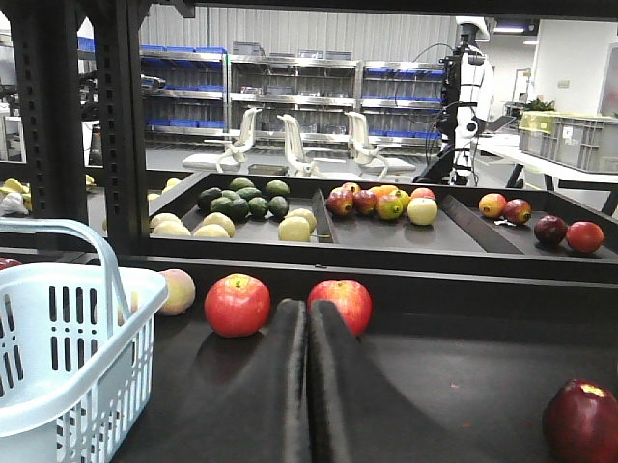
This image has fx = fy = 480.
Input: Please determine whether pixel <611, 312> is closer to the camera than pixel <470, 444>. Return a boolean.
Output: False
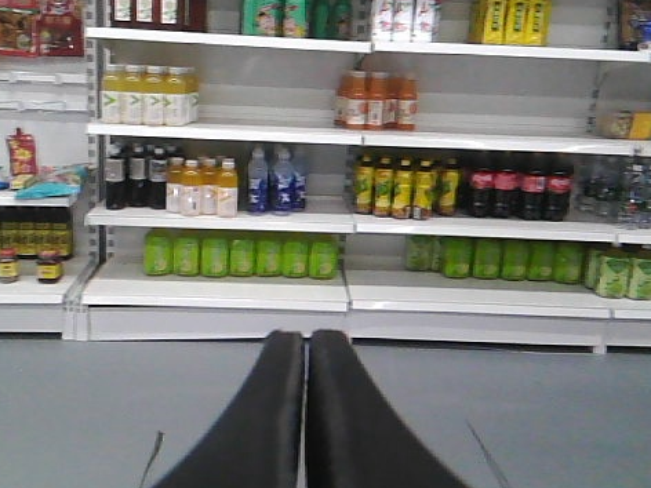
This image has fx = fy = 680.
Input: Please determine whether pixel <91, 258> is closer to the camera than pixel <99, 354>. Return a boolean.
Output: False
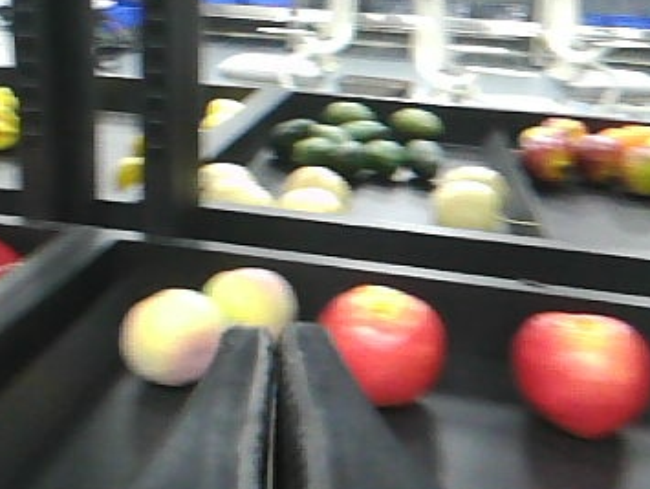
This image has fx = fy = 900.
Input: Please determine whether pixel <623, 352> is closer to the camera than pixel <385, 431>. Return a boolean.
Output: False
